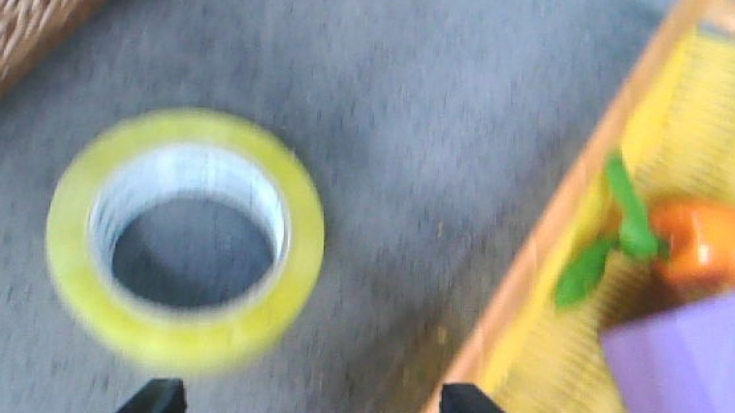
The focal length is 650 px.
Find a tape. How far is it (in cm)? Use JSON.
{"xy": [162, 156], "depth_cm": 28.7}
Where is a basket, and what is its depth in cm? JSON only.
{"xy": [669, 120], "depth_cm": 32.8}
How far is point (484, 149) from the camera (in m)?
0.349
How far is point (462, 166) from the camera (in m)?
0.345
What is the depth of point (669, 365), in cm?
26.2
